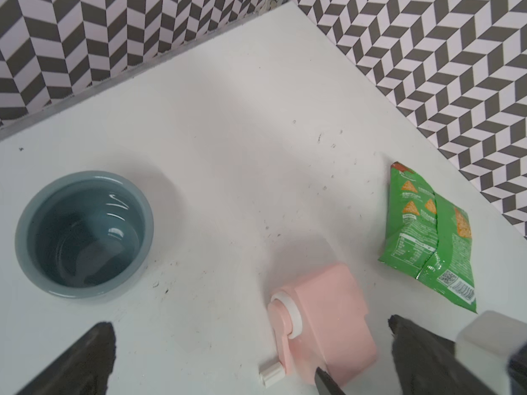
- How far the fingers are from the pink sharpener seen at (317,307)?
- about 0.166 m
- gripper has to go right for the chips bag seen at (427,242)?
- yes
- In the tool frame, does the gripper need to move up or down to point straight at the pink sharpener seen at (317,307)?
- down
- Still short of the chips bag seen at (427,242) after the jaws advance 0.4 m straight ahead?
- no
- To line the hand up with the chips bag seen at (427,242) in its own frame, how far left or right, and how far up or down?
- 0.225 m to the right, 0.140 m down
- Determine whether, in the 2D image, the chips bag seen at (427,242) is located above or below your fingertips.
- above
